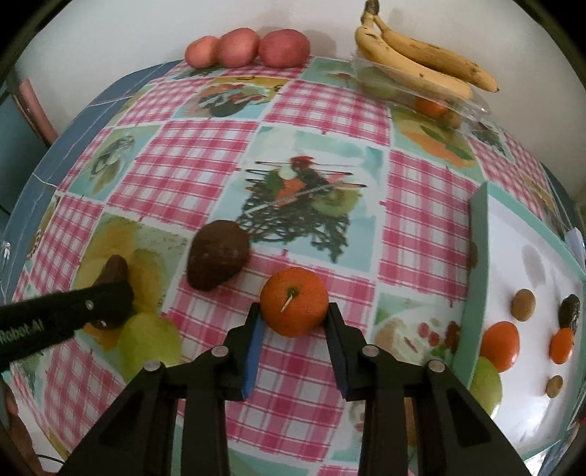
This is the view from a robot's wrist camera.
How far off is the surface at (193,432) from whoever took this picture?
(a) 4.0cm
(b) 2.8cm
a
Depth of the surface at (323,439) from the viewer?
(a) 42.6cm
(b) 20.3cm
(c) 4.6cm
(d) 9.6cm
d
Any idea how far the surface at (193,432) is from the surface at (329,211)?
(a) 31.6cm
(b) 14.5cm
b
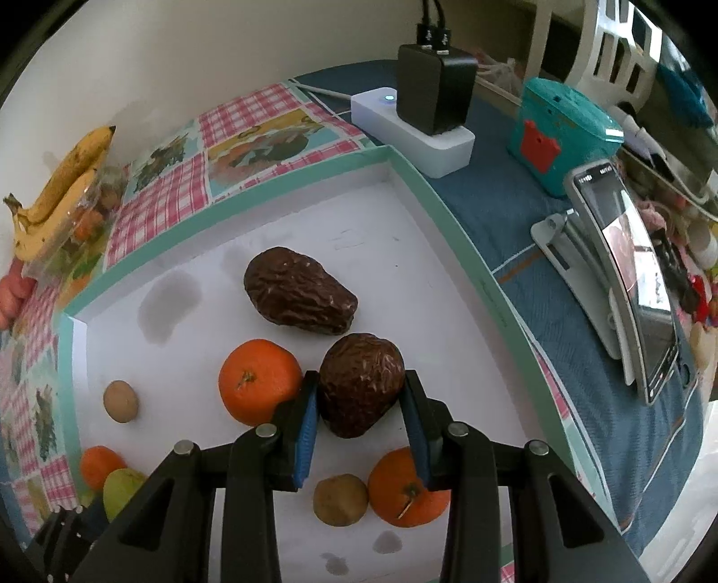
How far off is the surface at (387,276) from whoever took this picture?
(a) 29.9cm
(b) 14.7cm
b
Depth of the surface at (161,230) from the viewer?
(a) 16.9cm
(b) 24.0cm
a
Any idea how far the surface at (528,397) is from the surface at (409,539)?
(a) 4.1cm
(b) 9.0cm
b
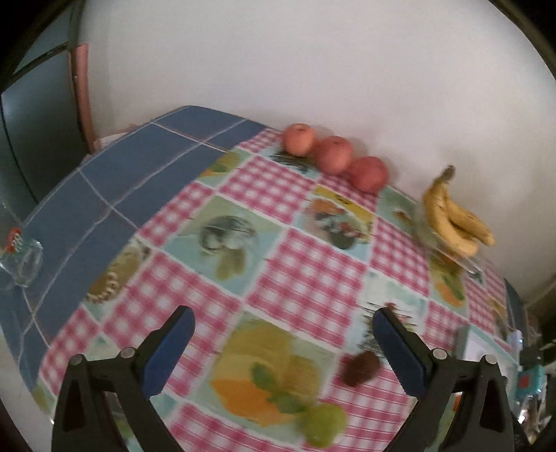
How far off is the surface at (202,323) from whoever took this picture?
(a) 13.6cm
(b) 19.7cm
b
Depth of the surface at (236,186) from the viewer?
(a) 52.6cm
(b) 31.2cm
b
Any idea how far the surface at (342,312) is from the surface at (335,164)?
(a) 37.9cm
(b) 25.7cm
b
